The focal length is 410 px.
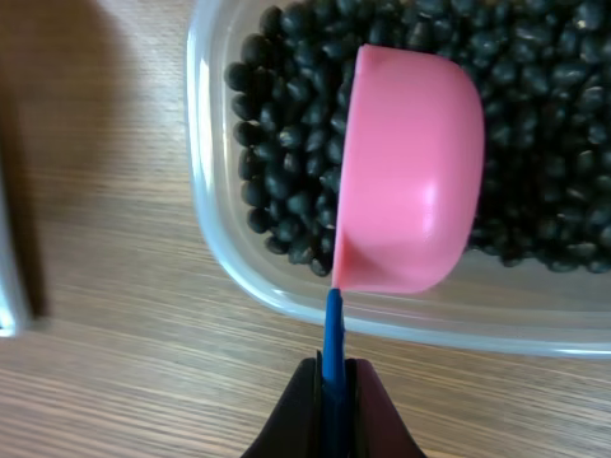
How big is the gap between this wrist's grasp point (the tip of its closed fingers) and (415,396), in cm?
12.9

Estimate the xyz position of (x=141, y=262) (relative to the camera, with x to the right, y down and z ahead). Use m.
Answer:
(-0.092, 0.019, 0.240)

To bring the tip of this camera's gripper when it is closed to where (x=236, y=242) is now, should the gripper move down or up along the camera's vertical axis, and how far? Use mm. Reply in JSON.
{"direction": "up", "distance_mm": 30}

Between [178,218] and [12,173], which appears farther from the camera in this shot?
[12,173]

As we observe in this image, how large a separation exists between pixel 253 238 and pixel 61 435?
258 millimetres

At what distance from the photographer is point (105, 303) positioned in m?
0.256

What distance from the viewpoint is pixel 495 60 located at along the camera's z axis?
13.7 centimetres

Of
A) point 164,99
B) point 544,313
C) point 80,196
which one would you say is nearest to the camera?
point 544,313

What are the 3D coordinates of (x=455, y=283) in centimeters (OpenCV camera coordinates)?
(6.9, 2.5, 18.5)

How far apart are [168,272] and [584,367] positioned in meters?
0.213

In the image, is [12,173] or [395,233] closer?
[395,233]

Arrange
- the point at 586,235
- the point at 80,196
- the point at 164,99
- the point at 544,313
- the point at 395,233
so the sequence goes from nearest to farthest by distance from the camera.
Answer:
the point at 395,233 → the point at 586,235 → the point at 544,313 → the point at 164,99 → the point at 80,196

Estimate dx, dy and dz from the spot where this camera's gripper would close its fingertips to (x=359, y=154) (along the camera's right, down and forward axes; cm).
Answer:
(0.6, -5.2, 0.4)

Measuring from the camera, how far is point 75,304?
0.866 feet

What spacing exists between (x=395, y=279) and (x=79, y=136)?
205 mm

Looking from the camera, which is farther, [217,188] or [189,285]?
[189,285]

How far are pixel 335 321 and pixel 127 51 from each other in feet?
0.625

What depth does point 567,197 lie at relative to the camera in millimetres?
131

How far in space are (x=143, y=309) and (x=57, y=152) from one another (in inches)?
3.99

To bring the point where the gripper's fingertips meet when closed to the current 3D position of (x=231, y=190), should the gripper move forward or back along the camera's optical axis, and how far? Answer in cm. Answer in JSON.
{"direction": "forward", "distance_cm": 4.3}

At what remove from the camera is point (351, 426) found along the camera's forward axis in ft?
0.230

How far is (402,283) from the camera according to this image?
0.109m

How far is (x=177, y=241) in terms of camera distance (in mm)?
229

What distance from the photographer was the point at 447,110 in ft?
0.324

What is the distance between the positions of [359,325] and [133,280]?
0.164 meters

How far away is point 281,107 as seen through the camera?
136 mm

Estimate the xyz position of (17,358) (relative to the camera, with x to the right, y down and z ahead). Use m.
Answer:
(-0.194, 0.087, 0.292)
